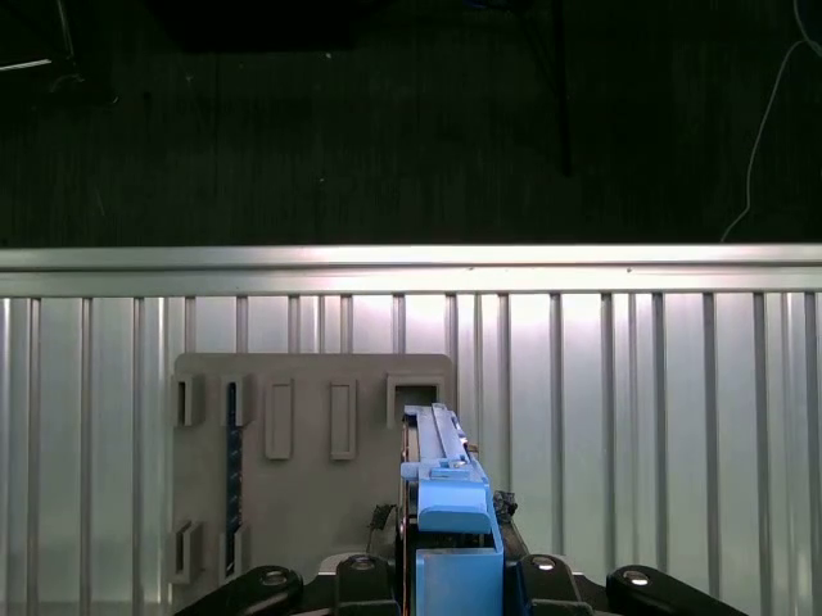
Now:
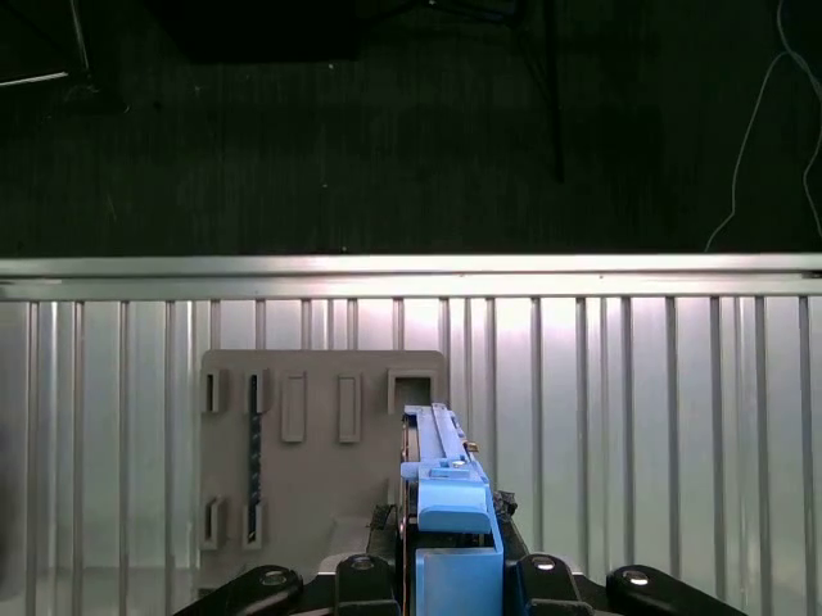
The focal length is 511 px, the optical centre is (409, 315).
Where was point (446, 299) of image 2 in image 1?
[453, 296]
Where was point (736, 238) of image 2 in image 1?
[751, 233]
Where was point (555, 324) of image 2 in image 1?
[576, 323]
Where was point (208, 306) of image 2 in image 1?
[182, 303]
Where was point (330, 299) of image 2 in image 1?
[321, 295]
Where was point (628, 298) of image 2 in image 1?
[660, 294]
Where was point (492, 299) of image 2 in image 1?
[506, 296]
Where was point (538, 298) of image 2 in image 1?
[558, 294]
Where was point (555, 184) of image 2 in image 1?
[562, 177]
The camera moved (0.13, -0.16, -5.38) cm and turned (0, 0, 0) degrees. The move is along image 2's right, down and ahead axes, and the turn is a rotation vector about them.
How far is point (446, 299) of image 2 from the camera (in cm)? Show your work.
Match in image 1: (453, 296)
Lens distortion: small
Without the rotation = (453, 296) rotated by (0, 0, 0) degrees = (453, 296)
Parallax in x = 453 - 446 = 7 px, too small to triangulate
Depth ~ 44.2 cm
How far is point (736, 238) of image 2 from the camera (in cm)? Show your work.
Match in image 1: (751, 233)
Lens distortion: small
Without the rotation = (751, 233) rotated by (0, 0, 0) degrees = (751, 233)
Parallax in x = 751 - 736 = 15 px
Pixels from centre = 751 - 409 = 342 px
Depth = (focal length * move right - pixels from centre * move ahead) / parallax = (511 * 0.13 - 342 * (-5.38)) / 15 = (66.43 - (-1839.96)) / 15 = 1906.39 / 15 = 127.1 cm
